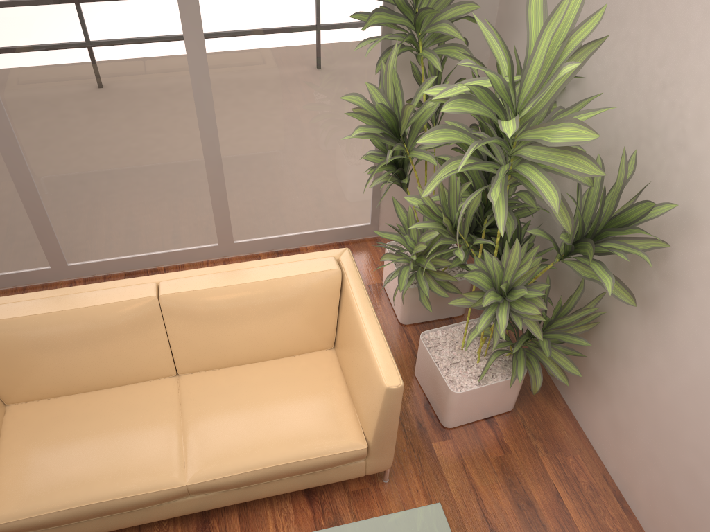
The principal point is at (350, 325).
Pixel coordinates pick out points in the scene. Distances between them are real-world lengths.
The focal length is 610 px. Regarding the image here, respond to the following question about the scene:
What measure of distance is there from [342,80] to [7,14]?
162cm

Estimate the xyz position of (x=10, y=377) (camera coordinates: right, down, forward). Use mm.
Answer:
(-1456, 222, 2616)

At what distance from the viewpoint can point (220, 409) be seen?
8.87 feet

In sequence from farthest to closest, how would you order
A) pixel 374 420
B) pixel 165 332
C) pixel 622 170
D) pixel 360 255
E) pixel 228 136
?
pixel 360 255, pixel 228 136, pixel 165 332, pixel 374 420, pixel 622 170

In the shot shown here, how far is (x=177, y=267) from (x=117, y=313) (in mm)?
1449

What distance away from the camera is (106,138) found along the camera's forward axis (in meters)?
3.28

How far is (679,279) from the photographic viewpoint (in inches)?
91.6

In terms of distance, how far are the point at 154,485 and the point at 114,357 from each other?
23.8 inches

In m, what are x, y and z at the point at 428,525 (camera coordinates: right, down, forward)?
(0.28, 0.72, 2.20)

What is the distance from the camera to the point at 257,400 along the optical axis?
2.74m

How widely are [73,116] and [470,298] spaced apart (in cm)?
224

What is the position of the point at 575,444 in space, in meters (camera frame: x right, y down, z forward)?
(1.15, 0.61, 3.12)

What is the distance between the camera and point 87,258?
378cm

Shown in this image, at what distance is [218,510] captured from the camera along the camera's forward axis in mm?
2818

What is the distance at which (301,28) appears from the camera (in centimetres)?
312

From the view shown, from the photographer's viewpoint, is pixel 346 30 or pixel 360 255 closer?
pixel 346 30

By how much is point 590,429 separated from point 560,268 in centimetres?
83

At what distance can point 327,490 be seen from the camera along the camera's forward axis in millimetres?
2904

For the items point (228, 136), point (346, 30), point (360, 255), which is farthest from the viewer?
point (360, 255)

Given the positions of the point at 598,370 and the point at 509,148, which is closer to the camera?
the point at 509,148

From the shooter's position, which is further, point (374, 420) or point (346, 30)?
point (346, 30)

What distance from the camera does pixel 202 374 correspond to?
9.39 ft

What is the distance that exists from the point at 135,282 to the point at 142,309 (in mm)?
173
